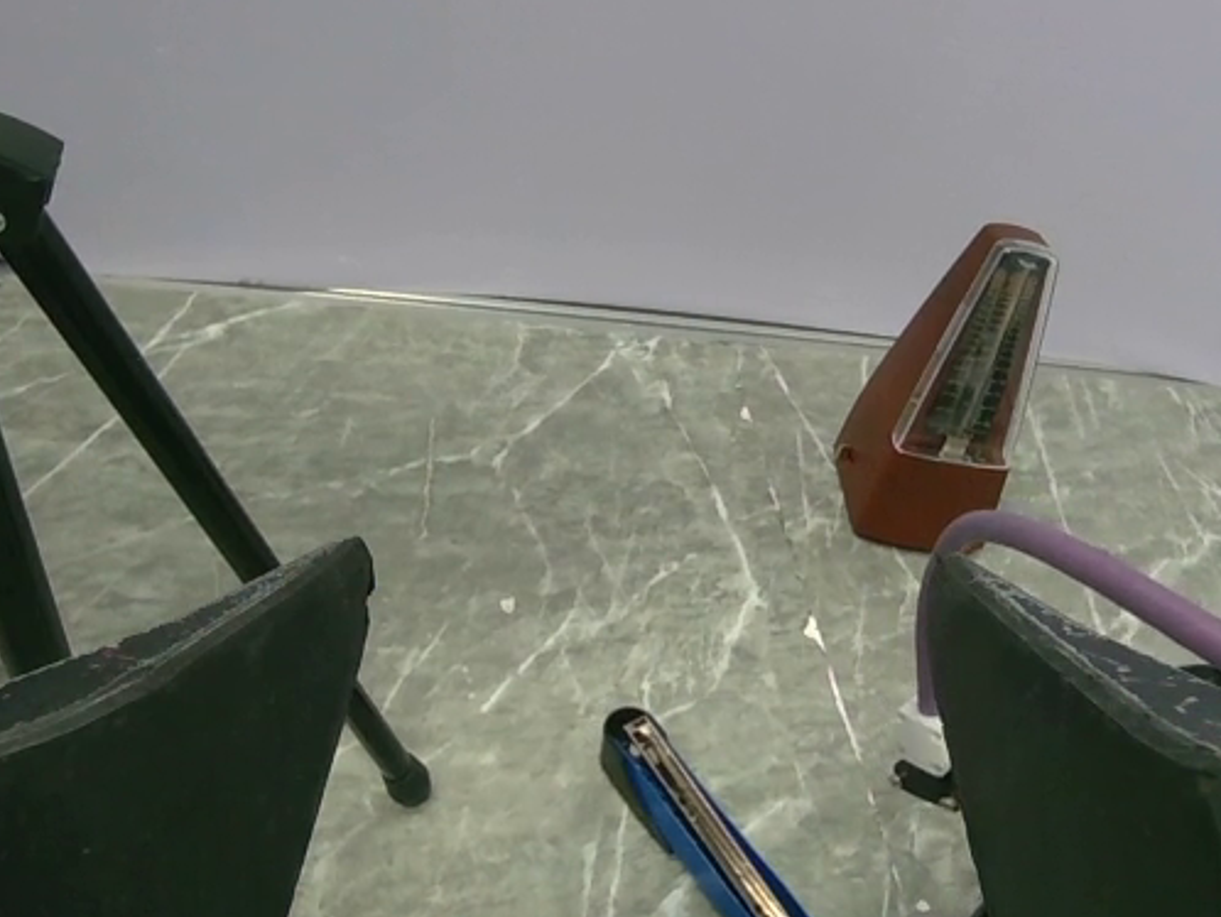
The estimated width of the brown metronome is 9.6 centimeters.
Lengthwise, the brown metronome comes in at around 20.4 centimeters.
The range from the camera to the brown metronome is 59.9 centimeters.
